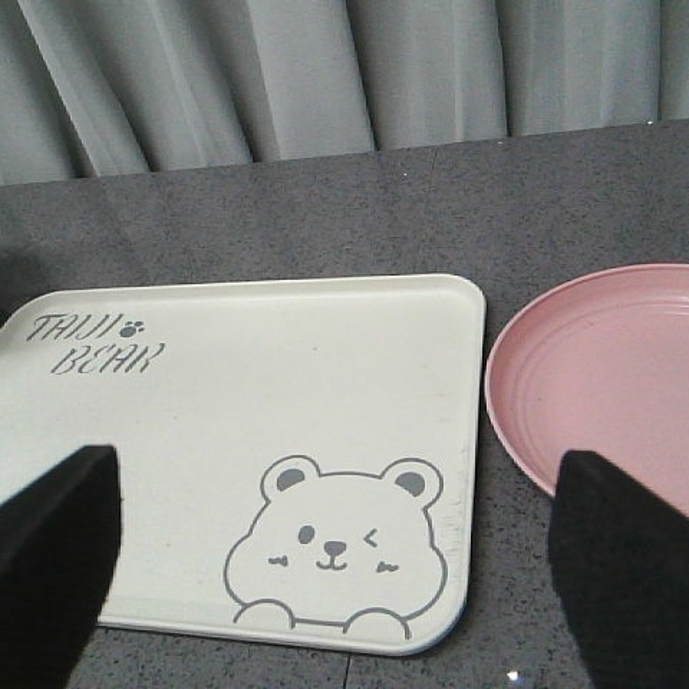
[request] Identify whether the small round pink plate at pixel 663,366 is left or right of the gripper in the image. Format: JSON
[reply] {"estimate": "right"}
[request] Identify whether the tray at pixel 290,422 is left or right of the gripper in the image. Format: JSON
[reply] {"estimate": "left"}
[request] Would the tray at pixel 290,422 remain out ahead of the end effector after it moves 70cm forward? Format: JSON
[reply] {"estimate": false}
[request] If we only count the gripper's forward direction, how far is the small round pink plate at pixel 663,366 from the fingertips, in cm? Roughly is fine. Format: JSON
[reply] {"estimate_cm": 27}
